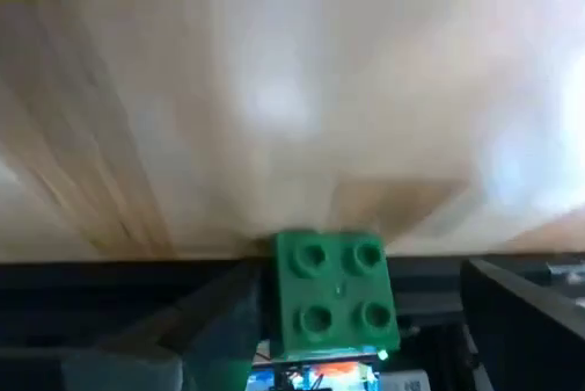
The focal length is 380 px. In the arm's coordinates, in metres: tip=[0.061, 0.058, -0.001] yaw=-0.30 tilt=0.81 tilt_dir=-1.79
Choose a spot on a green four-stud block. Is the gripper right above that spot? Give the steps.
Green four-stud block: pixel (333, 295)
Where the gripper would land: (357, 243)
Error right in the picture ~ -0.010 m
Error up in the picture ~ 0.011 m (measured parallel to the ground, though from here the point appears below the landing spot)
Picture right, in the arm's axes = (cos(yaw), sin(yaw)) = (cos(-0.30), sin(-0.30)) = (0.955, -0.296)
Picture up, in the arm's axes = (-sin(yaw), cos(yaw)) = (0.296, 0.955)
Move = error right * picture right + error up * picture up = -0.010 * (0.955, -0.296) + 0.011 * (0.296, 0.955) = (-0.006, 0.013) m
Target = tip + move = (0.061, 0.058) + (-0.006, 0.013) = (0.055, 0.071) m
Distance to move = sqrt((-0.006)**2 + 0.013**2) = 0.014 m
Lined up (within 0.02 m)? 0.014 < 0.02, so yes
